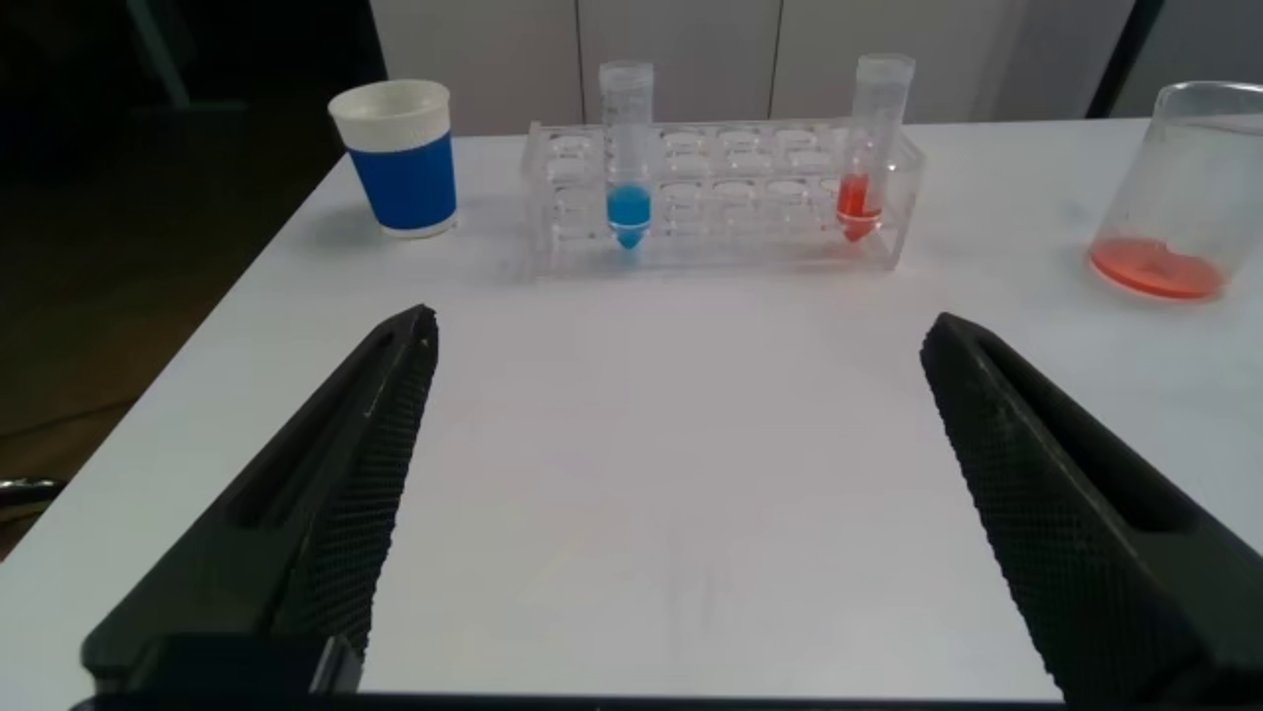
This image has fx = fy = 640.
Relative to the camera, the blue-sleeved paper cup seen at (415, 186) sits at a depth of 43.6 cm.
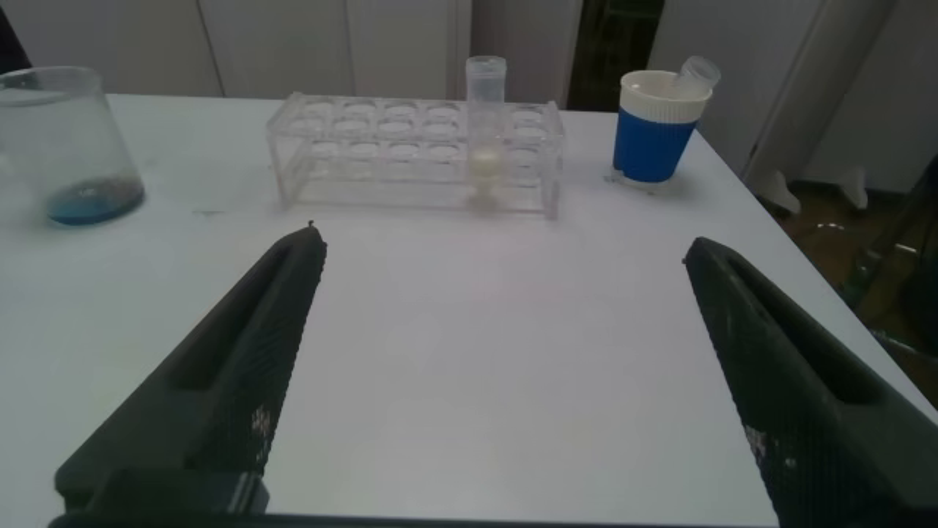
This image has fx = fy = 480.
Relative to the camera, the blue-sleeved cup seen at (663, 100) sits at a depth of 39.4 cm.
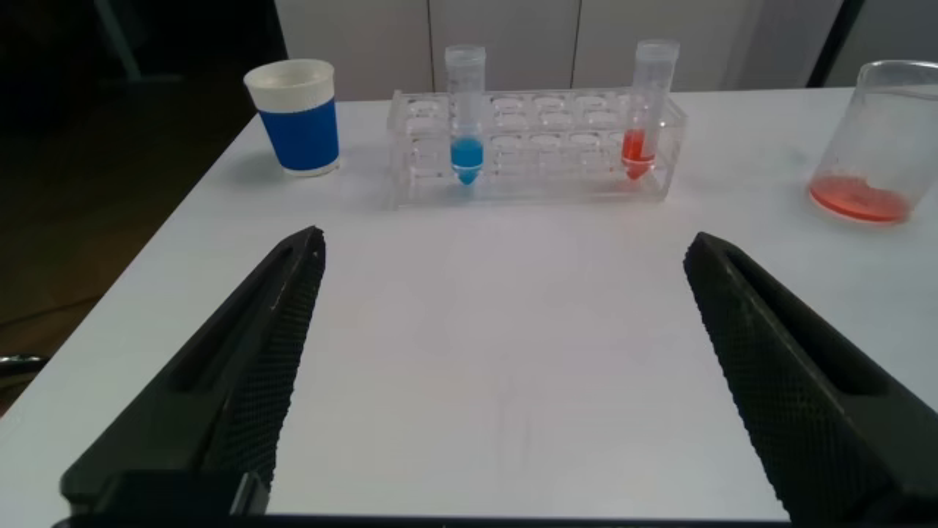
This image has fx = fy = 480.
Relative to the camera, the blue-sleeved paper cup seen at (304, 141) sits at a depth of 43.6 cm.
